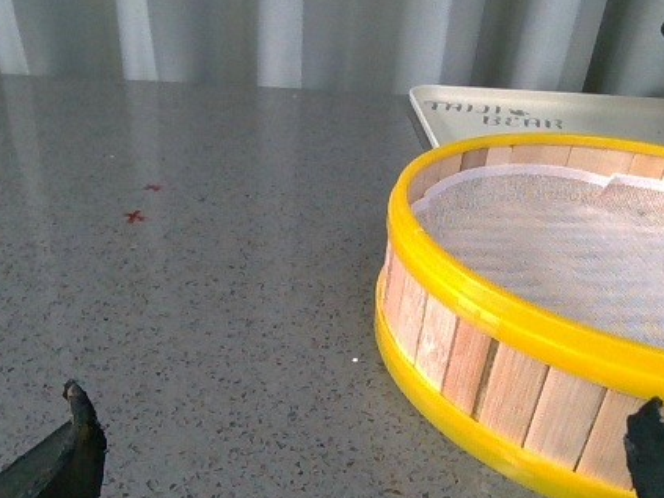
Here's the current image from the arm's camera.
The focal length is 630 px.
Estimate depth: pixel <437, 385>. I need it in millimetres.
Approximately 241 mm.
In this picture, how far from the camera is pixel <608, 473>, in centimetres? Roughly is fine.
Approximately 20 cm.
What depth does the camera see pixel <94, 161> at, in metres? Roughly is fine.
Approximately 0.48 m.
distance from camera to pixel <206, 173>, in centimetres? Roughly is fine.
Approximately 47 cm.
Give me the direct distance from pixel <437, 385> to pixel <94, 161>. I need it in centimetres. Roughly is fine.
Approximately 35 cm.
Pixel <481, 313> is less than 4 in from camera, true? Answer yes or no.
No.
